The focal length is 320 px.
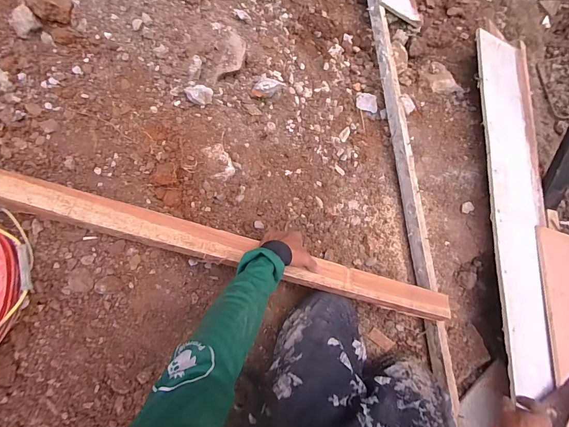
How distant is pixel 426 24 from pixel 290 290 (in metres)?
1.074

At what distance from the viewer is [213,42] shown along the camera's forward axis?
741mm

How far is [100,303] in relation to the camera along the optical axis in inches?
23.86

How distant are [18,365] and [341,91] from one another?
1.009 metres

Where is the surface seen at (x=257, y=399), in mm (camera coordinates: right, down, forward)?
(-50, 344, 621)

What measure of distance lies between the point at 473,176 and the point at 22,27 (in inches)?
46.25

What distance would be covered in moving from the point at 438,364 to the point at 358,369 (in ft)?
0.948

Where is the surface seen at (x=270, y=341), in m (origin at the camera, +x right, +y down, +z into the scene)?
(-0.032, 0.288, 0.748)

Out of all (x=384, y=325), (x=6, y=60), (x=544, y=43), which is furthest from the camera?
(x=544, y=43)

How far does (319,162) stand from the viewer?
3.073ft

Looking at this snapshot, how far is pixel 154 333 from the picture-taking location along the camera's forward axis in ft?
2.086

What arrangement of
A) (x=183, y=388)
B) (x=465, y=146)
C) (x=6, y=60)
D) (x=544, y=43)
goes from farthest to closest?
(x=544, y=43) → (x=465, y=146) → (x=6, y=60) → (x=183, y=388)

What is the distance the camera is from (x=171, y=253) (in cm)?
68.2

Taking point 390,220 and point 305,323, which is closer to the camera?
point 305,323

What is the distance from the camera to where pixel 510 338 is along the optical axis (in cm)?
79.9

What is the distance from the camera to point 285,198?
0.881 meters

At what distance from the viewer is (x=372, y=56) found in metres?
1.054

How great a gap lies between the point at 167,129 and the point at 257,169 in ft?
0.766

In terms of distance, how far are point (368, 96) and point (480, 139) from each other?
1.216ft

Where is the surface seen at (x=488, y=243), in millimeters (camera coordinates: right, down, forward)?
(576, 82, 910)

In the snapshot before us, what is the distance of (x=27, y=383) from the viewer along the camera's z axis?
55.5cm

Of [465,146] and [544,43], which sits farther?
[544,43]

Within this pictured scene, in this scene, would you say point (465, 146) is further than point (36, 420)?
Yes
